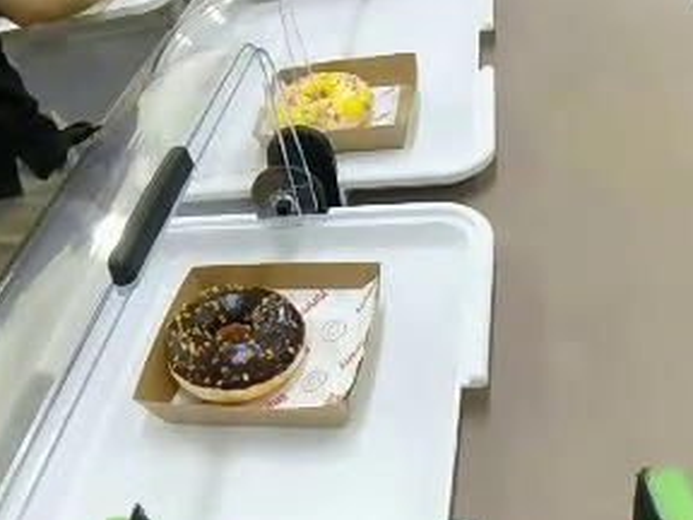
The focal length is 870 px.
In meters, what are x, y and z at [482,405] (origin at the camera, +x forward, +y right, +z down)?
(0.529, 0.084, 0.090)

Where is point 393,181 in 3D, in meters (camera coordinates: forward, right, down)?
(0.692, 0.038, -0.062)

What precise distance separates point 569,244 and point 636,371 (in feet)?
0.437

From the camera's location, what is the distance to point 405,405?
527 millimetres

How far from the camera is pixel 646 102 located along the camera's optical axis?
76.4cm

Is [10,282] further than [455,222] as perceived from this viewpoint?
No

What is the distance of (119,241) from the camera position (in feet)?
1.229

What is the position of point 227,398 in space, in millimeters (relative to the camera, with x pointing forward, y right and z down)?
(541, -75, 87)

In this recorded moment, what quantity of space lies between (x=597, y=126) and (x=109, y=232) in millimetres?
501

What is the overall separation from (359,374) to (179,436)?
0.400ft

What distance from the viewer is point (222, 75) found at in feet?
1.729

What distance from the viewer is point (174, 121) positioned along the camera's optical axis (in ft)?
1.598

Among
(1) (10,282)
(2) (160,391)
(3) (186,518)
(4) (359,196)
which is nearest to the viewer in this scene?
(1) (10,282)

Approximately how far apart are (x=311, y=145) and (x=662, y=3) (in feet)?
1.658

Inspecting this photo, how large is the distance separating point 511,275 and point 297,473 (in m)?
0.218

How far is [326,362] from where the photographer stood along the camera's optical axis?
0.565 meters

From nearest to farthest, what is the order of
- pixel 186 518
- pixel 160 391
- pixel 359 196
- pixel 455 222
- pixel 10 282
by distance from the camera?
pixel 10 282
pixel 186 518
pixel 160 391
pixel 455 222
pixel 359 196

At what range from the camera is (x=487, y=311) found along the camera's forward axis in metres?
0.555

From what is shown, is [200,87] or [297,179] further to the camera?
[297,179]

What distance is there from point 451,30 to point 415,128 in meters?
0.209

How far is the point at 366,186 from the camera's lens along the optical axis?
2.284 feet

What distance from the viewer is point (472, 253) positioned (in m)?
0.606

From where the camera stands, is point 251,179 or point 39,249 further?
point 251,179
